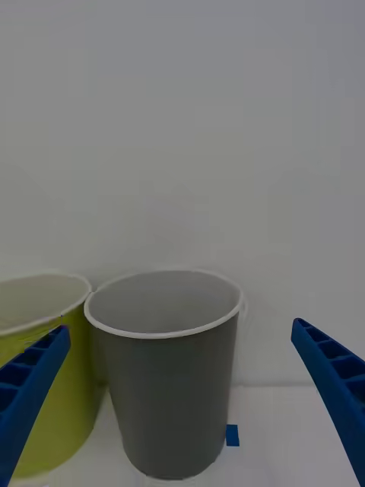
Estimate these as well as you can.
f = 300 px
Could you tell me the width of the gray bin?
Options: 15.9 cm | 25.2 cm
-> 15.9 cm
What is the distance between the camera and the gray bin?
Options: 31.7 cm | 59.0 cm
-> 31.7 cm
